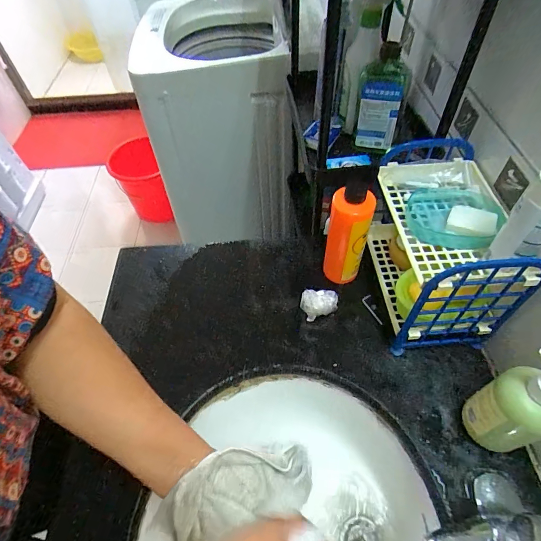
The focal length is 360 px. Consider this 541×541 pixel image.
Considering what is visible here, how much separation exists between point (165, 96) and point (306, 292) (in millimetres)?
672

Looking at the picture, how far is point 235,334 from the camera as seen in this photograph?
1.901 ft

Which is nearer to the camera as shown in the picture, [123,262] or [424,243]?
[424,243]

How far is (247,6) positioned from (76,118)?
1.757m

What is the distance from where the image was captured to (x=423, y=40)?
629mm

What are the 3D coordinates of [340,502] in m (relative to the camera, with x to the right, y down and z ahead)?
(0.107, 0.355, 0.545)

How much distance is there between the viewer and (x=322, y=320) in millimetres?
569

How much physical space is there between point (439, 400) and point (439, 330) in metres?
0.095

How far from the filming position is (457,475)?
42.8cm

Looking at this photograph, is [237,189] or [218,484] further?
[237,189]

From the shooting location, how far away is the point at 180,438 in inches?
13.74

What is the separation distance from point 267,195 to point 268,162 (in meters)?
0.127

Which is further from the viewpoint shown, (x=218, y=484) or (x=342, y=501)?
(x=342, y=501)

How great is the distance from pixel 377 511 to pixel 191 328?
1.315 ft

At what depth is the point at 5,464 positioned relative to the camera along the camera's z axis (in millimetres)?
270

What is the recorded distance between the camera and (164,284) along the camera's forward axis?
24.60 inches

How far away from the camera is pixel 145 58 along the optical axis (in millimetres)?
1310

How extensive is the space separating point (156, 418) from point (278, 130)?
2.646 feet

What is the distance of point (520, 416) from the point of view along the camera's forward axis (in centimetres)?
37.0

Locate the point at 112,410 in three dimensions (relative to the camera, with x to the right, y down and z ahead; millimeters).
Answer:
(-143, 128, 324)

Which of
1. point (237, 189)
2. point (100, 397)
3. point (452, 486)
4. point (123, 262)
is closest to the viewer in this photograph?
point (100, 397)

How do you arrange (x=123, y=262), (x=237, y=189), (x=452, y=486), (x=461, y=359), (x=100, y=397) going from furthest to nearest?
(x=237, y=189), (x=123, y=262), (x=461, y=359), (x=452, y=486), (x=100, y=397)

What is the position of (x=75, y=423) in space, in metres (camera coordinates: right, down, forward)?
(-0.175, 0.137, 0.319)
